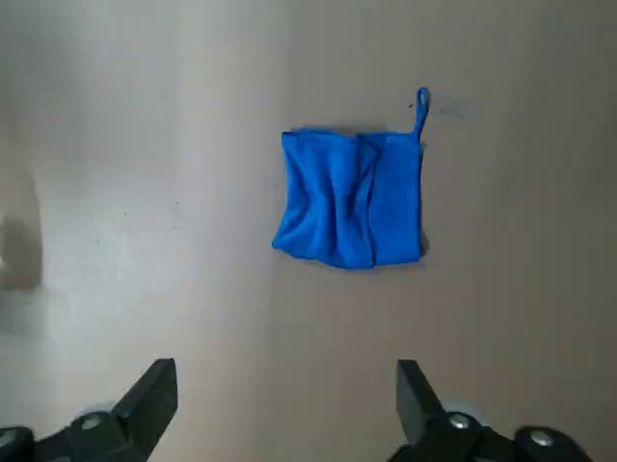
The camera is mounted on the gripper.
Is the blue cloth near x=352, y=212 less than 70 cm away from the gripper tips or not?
Yes.

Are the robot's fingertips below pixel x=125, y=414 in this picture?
No.

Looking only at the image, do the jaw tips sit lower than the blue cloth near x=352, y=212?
Yes.

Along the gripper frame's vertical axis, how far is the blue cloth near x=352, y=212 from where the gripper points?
Up by 4.7 cm.

